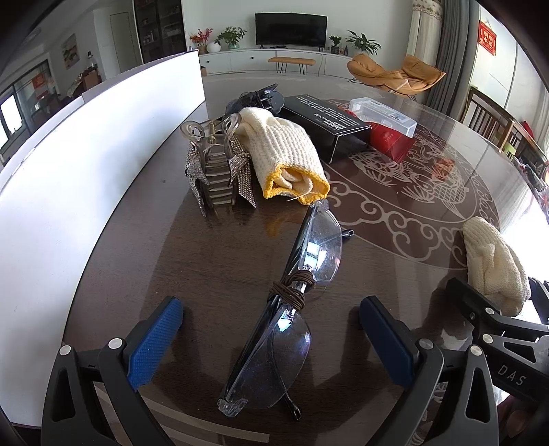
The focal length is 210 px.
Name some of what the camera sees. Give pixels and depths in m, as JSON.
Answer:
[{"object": "round table", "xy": [144, 246], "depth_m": 0.138}, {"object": "white container", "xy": [382, 115], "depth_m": 0.202}]

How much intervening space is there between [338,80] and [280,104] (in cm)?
39.2

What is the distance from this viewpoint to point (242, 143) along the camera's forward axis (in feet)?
0.512

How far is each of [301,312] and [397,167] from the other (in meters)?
0.185

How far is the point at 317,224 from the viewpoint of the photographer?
4.20 inches

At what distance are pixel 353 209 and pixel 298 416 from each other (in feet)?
0.476

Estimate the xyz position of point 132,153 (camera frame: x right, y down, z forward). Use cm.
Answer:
(-13.9, -8.7, 17.1)

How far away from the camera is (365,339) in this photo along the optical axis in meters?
0.101

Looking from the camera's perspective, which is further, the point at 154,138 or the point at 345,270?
the point at 154,138

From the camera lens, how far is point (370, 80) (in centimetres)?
123.3

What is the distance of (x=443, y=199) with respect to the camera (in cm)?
16.6

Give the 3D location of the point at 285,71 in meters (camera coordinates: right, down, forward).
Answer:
(0.193, -1.943, 1.892)

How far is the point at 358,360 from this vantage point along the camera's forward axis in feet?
0.311

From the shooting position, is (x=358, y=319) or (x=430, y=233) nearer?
(x=358, y=319)

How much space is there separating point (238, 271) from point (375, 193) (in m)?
0.132

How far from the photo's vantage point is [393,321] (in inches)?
3.10

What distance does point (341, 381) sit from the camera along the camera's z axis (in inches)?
3.50

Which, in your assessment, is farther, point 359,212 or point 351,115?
point 351,115
